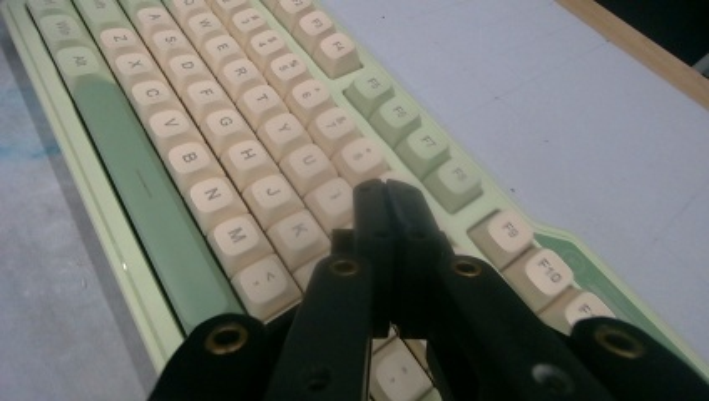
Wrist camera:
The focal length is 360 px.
Q: Is point (510, 79) nearer the camera than point (285, 189) is?
A: No
Q: Give me the range from the camera to point (20, 303). In centimeters, please.
A: 12.8 centimetres
Q: the camera and point (208, 167) less than 8.7 centimetres apart?
A: No
Q: What is the distance between the camera and point (122, 177) in centimeters?
A: 12.9 centimetres
Q: I want to know how far point (35, 226) is from the camera. In centimeters, please.
A: 14.2 centimetres
Q: need distance point (54, 288) to point (208, 167)
In centimeters, please.
A: 7.1 centimetres
Q: Point (54, 288) — depth in centimeters?
A: 13.2 centimetres
Q: Distance, point (20, 303) to point (122, 177) in centimeters?
A: 5.7 centimetres
